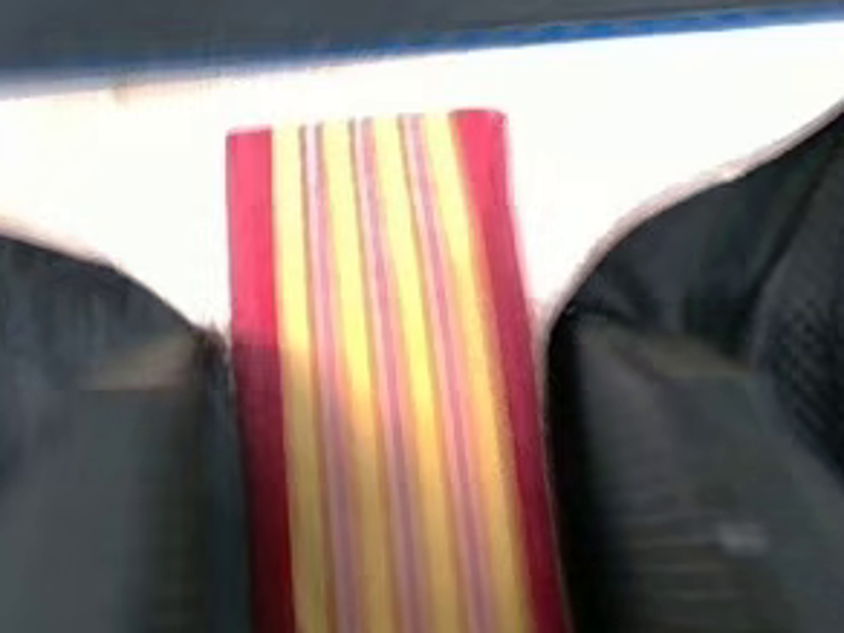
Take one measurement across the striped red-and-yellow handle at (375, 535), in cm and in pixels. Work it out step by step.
True span ≈ 2.2 cm
Endpoints: (252, 546), (551, 520)
Apparent span = √((551 − 252)² + (546 − 520)²) = 300 px
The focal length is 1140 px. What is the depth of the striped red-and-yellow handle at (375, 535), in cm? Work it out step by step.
Distance = focal length × true span ÷ apparent span = 1140 × 2.2 ÷ 300 = 8.4 cm
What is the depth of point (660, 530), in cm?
7.2
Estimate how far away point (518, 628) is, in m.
0.081
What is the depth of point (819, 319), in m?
0.102
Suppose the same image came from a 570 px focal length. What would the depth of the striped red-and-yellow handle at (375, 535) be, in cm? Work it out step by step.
Distance = focal length × true span ÷ apparent span = 570 × 2.2 ÷ 300 = 4.2 cm
